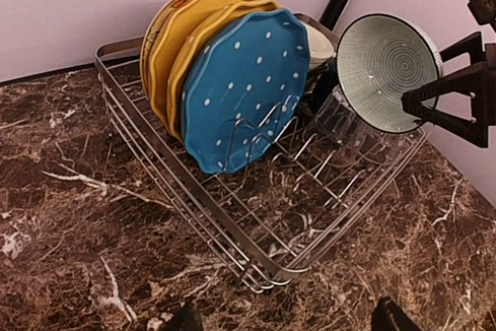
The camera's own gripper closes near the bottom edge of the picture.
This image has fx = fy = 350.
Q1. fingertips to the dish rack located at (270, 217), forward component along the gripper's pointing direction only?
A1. Projected onto the approach axis, the distance from the fingertips to the dish rack located at (270, 217) comes to 26.6 centimeters.

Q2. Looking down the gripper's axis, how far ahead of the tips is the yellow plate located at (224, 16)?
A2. Along the tool axis, the yellow plate located at (224, 16) sits beyond the tool tip by 26.5 centimeters.

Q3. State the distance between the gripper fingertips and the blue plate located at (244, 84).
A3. The separation between the fingertips and the blue plate located at (244, 84) measures 30.8 centimeters.

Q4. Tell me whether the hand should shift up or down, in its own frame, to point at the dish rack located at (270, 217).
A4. In the gripper's own frame, pointing straight at the dish rack located at (270, 217) requires the gripper to move down.

